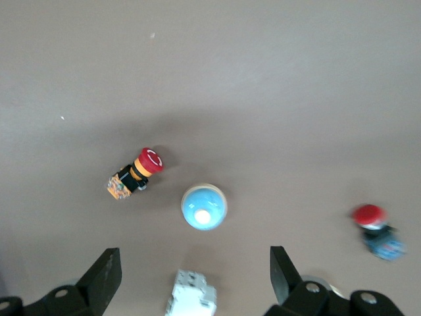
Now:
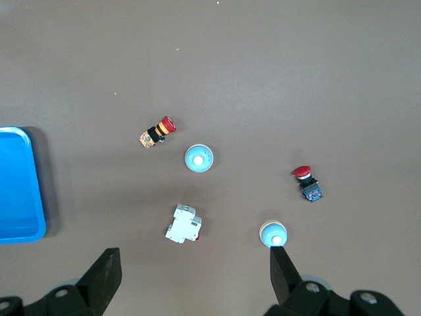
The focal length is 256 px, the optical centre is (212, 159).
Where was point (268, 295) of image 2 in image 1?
out of view
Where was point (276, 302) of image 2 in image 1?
on the gripper
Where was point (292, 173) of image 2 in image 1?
[349, 215]
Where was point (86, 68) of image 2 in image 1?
[9, 80]
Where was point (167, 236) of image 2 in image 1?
out of view
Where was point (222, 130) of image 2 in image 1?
[237, 159]
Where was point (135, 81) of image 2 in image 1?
[90, 95]
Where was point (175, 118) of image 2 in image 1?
[161, 147]
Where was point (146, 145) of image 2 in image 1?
[118, 196]
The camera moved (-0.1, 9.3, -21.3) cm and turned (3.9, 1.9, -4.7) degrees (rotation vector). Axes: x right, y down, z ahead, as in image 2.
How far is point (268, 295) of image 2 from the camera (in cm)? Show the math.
In image 1: out of view, so can't triangulate
Depth ≈ 64.0 cm
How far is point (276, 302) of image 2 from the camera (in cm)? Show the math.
In image 1: it moves with the camera, so can't triangulate
Depth ≈ 64.3 cm
